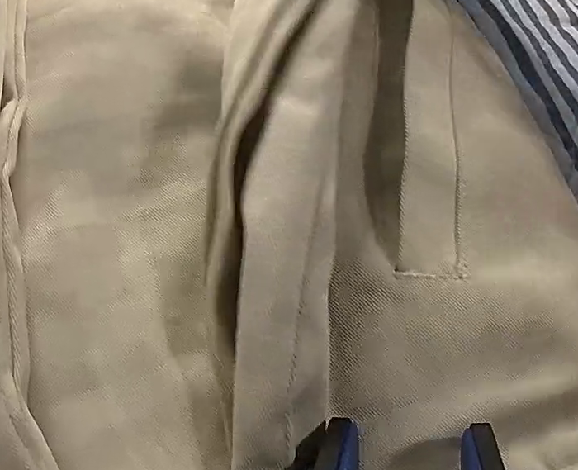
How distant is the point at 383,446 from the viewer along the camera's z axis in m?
0.113

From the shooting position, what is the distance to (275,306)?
0.111m

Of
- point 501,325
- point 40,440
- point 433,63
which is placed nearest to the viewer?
point 40,440

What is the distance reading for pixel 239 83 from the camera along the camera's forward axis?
141 mm

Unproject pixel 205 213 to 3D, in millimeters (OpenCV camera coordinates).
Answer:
(-23, -6, 137)

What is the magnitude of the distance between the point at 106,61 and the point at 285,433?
0.401 feet

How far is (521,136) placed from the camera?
17.0cm

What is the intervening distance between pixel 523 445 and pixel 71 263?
0.128 m

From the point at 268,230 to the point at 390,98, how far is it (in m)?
0.074

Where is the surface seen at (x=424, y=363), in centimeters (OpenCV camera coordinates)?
(3.4, 3.3, 12.5)

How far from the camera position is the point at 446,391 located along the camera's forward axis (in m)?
0.122

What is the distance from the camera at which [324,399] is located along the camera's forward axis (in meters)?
0.110

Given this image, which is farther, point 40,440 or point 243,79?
point 243,79

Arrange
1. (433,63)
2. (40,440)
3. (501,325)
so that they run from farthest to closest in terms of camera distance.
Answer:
(433,63) > (501,325) > (40,440)

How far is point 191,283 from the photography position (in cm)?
12.8

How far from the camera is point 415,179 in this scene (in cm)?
15.0

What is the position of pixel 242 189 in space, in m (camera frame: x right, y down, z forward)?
(-0.012, -0.011, 0.128)

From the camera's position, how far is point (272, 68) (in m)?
0.141

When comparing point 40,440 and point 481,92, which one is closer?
point 40,440

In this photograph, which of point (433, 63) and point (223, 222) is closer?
point (223, 222)

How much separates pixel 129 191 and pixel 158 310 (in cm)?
3.4

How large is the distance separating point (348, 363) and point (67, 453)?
7.1 centimetres
